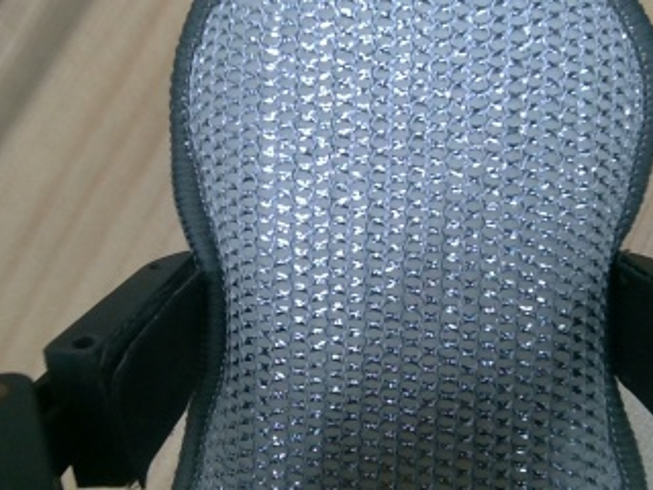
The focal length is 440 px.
[request] Do you think the point at column 60, row 168 or the point at column 335, row 348 is closer to the camera?
[reply] point at column 335, row 348
[request] Need depth of the point at column 123, row 68 from the camera. Measure in millimetres. Leave out the unit.
[reply] 140
[request] Estimate the camera's range to the point at column 147, row 152. Measure in millimetres. Leave out the unit.
[reply] 137
[request] Please tell me the depth of the point at column 321, row 168 as seen from the camera. Measure in millimetres. Leave out the unit.
[reply] 76
